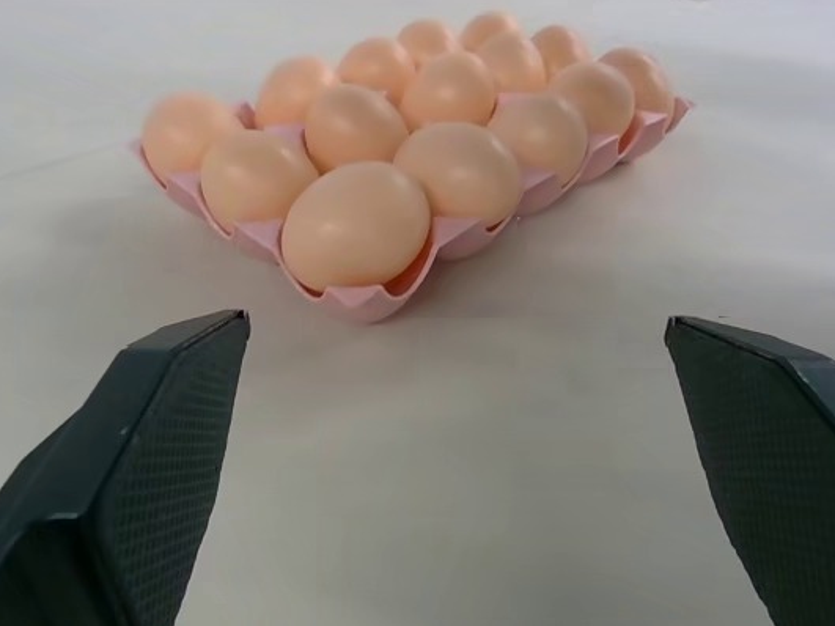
[request] In this image, is the eggs near (356, 224) narrower than 3.5 inches? (yes/no)
[reply] Yes.
[request] How much distance lies between the eggs near (356, 224) and the egg carton near (367, 298), point to point? Answer in a sentence.
[reply] A straight line from the eggs near (356, 224) to the egg carton near (367, 298) would be 0.8 inches long.
[request] camera to the eggs near (356, 224) distance pls
Answer in a sentence.
[reply] The camera is separated from the eggs near (356, 224) by 6.8 inches.
[request] For this image, determine the depth of the egg carton near (367, 298). Answer in a sentence.
[reply] The egg carton near (367, 298) is at a depth of 6.9 inches.
